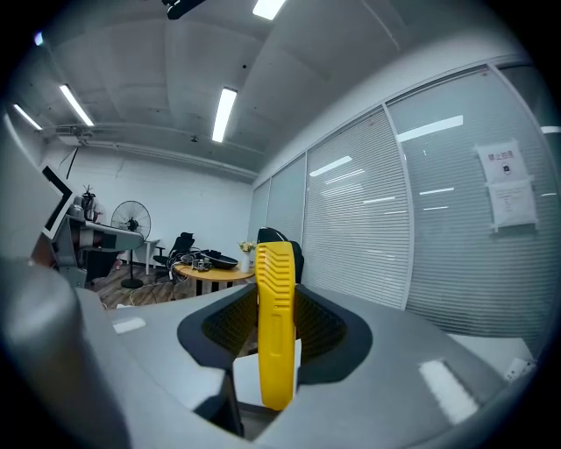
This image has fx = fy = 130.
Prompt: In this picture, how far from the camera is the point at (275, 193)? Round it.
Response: about 2.3 m

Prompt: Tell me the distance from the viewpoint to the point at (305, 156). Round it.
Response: about 1.6 m

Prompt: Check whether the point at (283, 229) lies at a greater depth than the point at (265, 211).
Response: no

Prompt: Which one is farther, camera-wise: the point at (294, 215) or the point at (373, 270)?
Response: the point at (294, 215)

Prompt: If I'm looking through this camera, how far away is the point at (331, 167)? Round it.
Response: about 1.3 m

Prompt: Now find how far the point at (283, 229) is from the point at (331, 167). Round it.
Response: about 1.0 m

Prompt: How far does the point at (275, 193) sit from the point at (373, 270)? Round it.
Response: about 1.8 m

